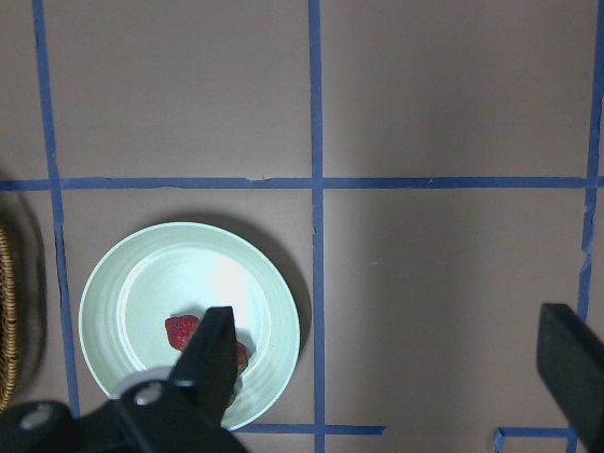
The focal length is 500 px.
The straight-line distance between the gripper tips and the plate at column 132, row 300 is 0.370 m.
